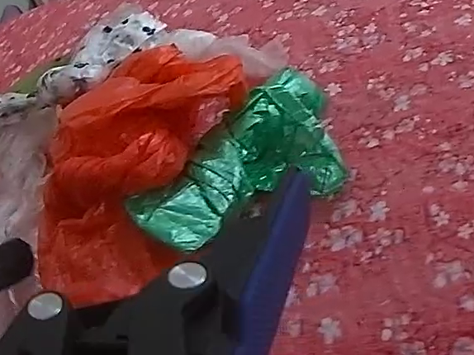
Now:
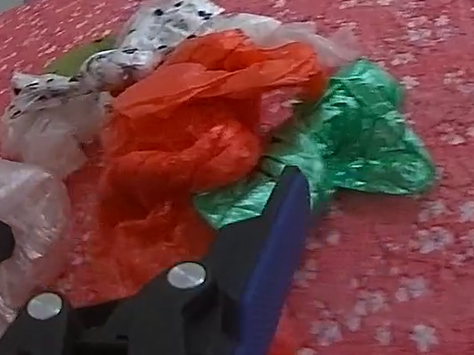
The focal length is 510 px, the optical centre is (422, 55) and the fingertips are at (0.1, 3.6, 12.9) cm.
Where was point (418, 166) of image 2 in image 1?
[332, 169]
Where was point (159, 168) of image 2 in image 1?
[92, 173]
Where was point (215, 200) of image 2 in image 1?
[144, 202]
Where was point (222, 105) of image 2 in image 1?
[153, 115]
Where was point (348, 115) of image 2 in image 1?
[269, 122]
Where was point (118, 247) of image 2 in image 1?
[58, 244]
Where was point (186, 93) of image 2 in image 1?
[119, 105]
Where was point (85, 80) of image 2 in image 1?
[41, 95]
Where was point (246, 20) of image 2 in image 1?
[184, 35]
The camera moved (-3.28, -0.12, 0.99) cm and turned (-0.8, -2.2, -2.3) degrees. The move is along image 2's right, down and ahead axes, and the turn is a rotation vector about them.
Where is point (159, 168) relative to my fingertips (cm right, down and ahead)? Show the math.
Same point in image 1: (92, 173)
Lens distortion: too large to triangulate
Depth by eye ~ 17.1 cm
Right of the camera ~ -10.0 cm
Down from the camera ~ 4.3 cm
Offset = (right, down, depth) - fingertips = (-10.0, 4.3, 17.1) - (0.1, 3.6, 12.9) = (-10.1, 0.7, 4.2) cm
Between the fingers? no
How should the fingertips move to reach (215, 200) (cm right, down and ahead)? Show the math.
Same point in image 1: (144, 202)
Lens distortion: too large to triangulate
Depth by eye ~ 17.8 cm
Right of the camera ~ -7.9 cm
Down from the camera ~ 5.6 cm
Offset = (right, down, depth) - fingertips = (-7.9, 5.6, 17.8) - (0.1, 3.6, 12.9) = (-8.0, 2.0, 4.9) cm
Between the fingers? no
